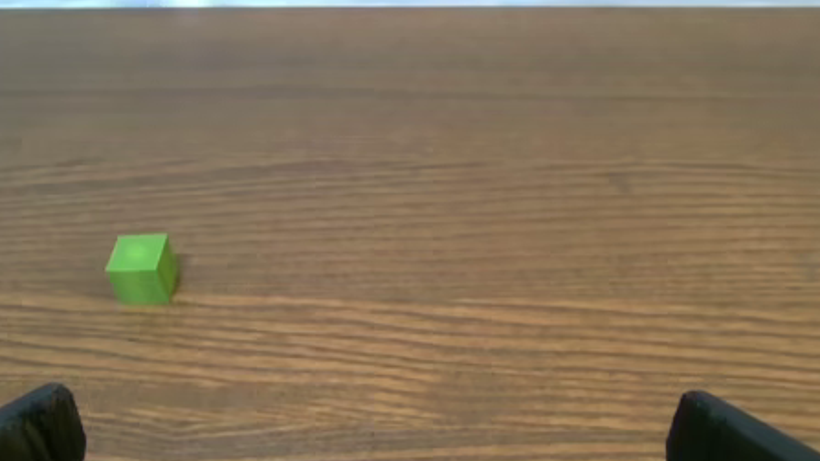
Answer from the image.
claw tip to the small green plastic cube at 144,267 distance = 240 millimeters
